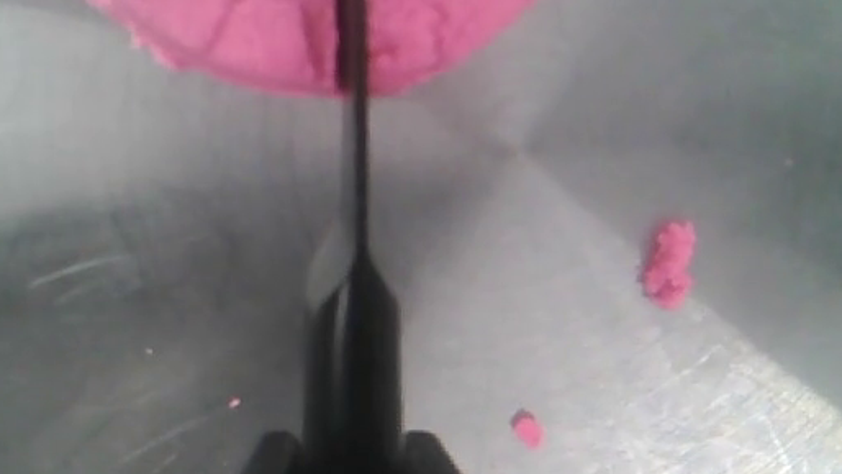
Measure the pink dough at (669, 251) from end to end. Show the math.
Real size ≈ 1.5 cm
Edge pixels: (665, 307), (672, 222)
Size in pixels = √((672 − 665)² + (307 − 222)²) = 85 px
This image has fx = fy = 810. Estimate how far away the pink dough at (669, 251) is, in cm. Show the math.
Depth = focal length × real size / size in pixels = 810 × 1.5 / 85 = 14.3 cm
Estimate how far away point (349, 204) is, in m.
0.125
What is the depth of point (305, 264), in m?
0.129
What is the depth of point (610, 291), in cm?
13.8
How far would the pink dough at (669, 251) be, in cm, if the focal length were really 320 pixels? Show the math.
Depth = focal length × real size / size in pixels = 320 × 1.5 / 85 = 5.6 cm
